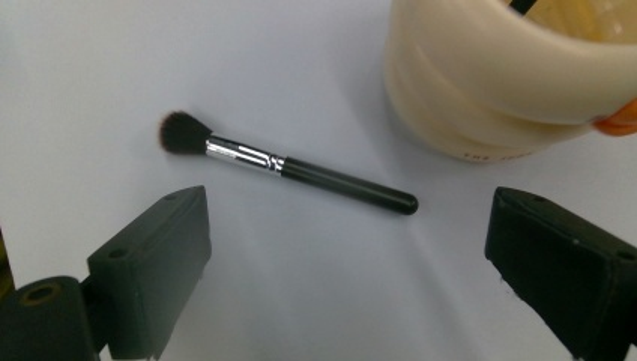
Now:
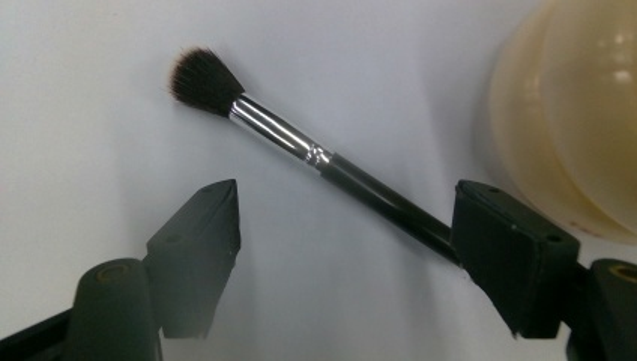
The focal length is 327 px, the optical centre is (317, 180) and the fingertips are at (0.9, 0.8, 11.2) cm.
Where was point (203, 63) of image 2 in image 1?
[178, 121]
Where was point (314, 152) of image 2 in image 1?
[272, 160]
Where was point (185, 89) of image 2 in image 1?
[169, 141]
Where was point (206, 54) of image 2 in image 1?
[179, 114]
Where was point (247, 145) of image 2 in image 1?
[225, 170]
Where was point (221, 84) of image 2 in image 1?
[194, 131]
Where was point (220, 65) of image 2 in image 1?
[191, 119]
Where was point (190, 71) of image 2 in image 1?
[170, 128]
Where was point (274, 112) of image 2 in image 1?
[238, 140]
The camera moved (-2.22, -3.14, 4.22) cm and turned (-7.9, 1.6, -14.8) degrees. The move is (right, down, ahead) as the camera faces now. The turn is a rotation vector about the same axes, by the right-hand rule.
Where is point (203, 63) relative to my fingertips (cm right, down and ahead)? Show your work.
Match in image 1: (178, 121)
Lens distortion: small
Without the rotation = (178, 121) rotated by (7.9, -1.6, 14.8) degrees = (188, 35)
Disparity in y = 35 - 63 = -28 px
Pixels from centre = 35 - 180 = -145 px
Depth = (focal length * move down - pixels from centre * move ahead) / disparity = (327 * (-3.14) - (-145) * 4.22) / (-28) = (-1026.78 - (-611.9)) / (-28) = -414.88 / (-28) = 14.8 cm
Right of the camera = (x - centre x) * depth / focal length = (203 - 317) * 14.8 / 327 = -5.2 cm
Down from the camera = (y - centre y) * depth / focal length = (63 - 180) * 14.8 / 327 = -5.3 cm
Offset = (right, down, depth) - fingertips = (-5.2, -5.3, 14.8) - (0.9, 0.8, 11.2) = (-6.1, -6.1, 3.6) cm
Between the fingers? no
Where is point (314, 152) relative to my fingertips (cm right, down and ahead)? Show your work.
Match in image 1: (272, 160)
Lens distortion: small
Without the rotation = (272, 160) rotated by (7.9, -1.6, 14.8) degrees = (274, 102)
Disparity in y = 102 - 152 = -50 px
Pixels from centre = 102 - 180 = -78 px
Depth = (focal length * move down - pixels from centre * move ahead) / disparity = (327 * (-3.14) - (-78) * 4.22) / (-50) = (-1026.78 - (-329.16)) / (-50) = -697.62 / (-50) = 14.0 cm
Right of the camera = (x - centre x) * depth / focal length = (314 - 317) * 14.0 / 327 = -0.1 cm
Down from the camera = (y - centre y) * depth / focal length = (152 - 180) * 14.0 / 327 = -1.2 cm
Offset = (right, down, depth) - fingertips = (-0.1, -1.2, 14.0) - (0.9, 0.8, 11.2) = (-1.0, -2.0, 2.8) cm
Between the fingers? no
